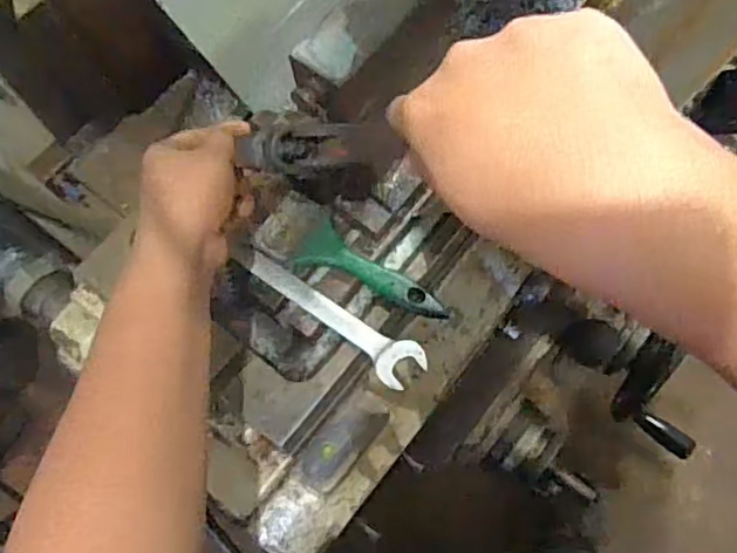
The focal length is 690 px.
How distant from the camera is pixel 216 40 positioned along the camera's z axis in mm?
647

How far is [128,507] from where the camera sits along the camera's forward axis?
37.4cm

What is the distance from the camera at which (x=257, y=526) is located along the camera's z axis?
0.609m

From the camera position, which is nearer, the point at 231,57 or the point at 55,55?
the point at 231,57

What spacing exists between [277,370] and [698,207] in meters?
0.425

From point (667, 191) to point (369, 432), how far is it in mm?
465

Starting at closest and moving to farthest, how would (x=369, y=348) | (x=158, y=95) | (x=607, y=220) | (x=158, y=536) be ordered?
(x=607, y=220)
(x=158, y=536)
(x=369, y=348)
(x=158, y=95)

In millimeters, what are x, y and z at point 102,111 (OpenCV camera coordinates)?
(-319, -198, 825)

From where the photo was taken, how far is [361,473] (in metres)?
0.623

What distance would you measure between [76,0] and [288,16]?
0.241 meters

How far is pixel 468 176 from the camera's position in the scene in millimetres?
243

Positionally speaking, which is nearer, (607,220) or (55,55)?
(607,220)

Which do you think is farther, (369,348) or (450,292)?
(450,292)

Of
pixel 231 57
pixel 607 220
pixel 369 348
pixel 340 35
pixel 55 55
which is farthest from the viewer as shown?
pixel 55 55

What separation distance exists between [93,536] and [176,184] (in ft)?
0.731

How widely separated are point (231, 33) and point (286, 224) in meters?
0.203

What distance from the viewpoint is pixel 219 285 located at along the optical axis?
601 millimetres

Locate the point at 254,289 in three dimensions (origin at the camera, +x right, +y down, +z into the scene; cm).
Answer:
(-9.9, 1.2, 60.0)

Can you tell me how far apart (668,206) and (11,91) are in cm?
80.4

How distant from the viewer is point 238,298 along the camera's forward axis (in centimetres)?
60.4

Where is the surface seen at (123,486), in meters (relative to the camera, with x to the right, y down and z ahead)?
(-0.134, 0.115, 0.377)

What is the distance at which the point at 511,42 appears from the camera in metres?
0.252

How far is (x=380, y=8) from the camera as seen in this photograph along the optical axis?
1.692 feet
